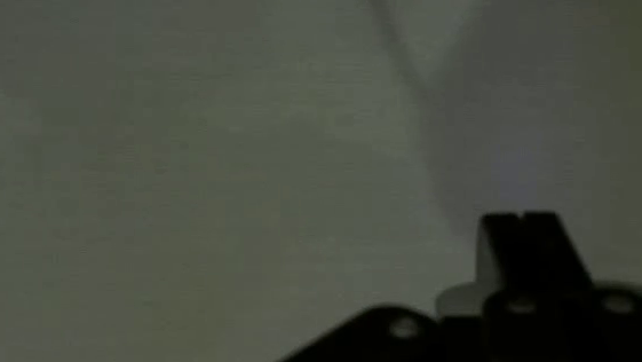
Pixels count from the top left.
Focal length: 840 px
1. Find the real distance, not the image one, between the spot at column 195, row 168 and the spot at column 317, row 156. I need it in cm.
5.1
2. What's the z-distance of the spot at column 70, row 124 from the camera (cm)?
35.9
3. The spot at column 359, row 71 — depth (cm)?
32.9
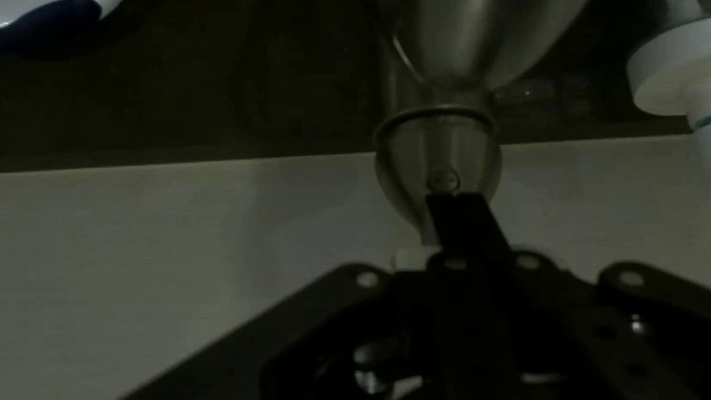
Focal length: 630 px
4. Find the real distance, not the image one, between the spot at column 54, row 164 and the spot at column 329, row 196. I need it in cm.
16.1
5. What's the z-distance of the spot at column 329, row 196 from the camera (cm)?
35.4
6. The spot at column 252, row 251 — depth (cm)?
35.0
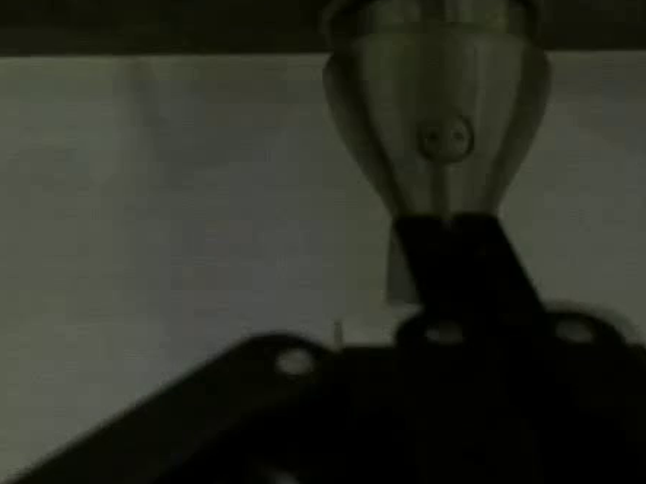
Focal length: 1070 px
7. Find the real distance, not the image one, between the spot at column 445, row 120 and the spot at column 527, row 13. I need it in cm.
3.5
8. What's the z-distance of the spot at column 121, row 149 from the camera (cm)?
34.0
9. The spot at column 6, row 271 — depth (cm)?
33.5
